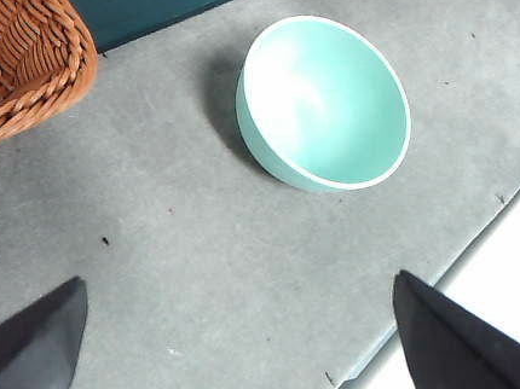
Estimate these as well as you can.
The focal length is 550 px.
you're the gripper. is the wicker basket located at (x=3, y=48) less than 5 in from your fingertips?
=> nope
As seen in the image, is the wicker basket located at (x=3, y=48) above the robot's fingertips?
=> yep
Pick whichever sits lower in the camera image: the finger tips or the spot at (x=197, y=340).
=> the spot at (x=197, y=340)
